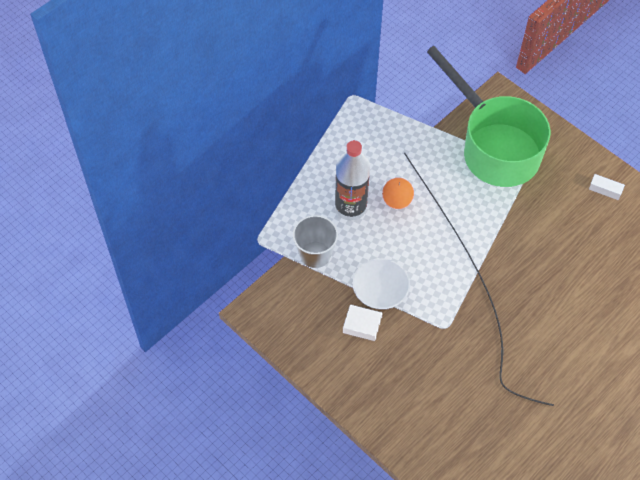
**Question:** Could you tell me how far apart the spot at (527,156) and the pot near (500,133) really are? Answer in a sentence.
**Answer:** The distance separating the spot at (527,156) and the pot near (500,133) is roughly 0.08 m.

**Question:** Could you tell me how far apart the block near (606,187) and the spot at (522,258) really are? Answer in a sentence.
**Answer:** The distance separating the block near (606,187) and the spot at (522,258) is roughly 0.25 m.

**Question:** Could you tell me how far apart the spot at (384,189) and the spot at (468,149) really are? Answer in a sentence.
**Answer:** The distance separating the spot at (384,189) and the spot at (468,149) is roughly 0.20 m.

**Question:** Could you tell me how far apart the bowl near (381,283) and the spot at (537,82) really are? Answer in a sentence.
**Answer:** The distance separating the bowl near (381,283) and the spot at (537,82) is roughly 1.44 m.

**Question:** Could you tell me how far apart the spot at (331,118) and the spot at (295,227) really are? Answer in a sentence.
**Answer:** The distance separating the spot at (331,118) and the spot at (295,227) is roughly 0.75 m.

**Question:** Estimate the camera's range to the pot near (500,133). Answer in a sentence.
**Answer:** Along the camera's viewing axis, the pot near (500,133) is 2.31 m out.

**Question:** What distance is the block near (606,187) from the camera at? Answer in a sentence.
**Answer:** The block near (606,187) lies at roughly 2.22 m from the camera.

